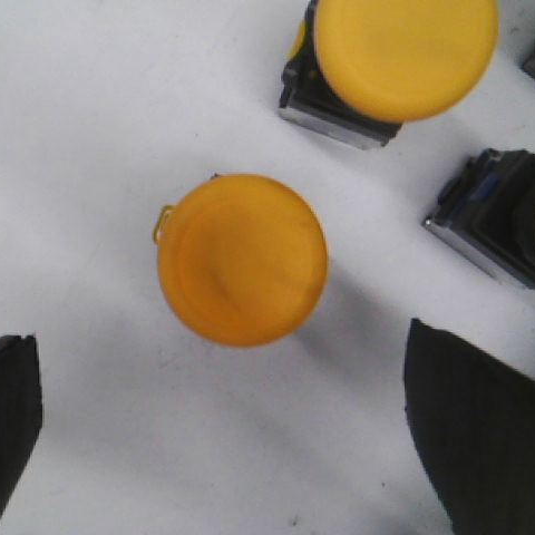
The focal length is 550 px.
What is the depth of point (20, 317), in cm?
19.5
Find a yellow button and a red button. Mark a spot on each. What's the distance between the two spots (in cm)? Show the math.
Yellow button: pixel (242, 259), depth ~ 11.9 cm
Red button: pixel (521, 223), depth ~ 14.1 cm
Offset in the image plane ~ 7.3 cm
Depth offset = 14.1 - 11.9 = 2.2 cm
Total distance = sqrt(offset in the image plane**2 + depth offset**2) = sqrt(7.3**2 + 2.2**2) = 7.6 cm
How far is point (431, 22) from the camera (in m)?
0.115
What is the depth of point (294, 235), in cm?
11.9
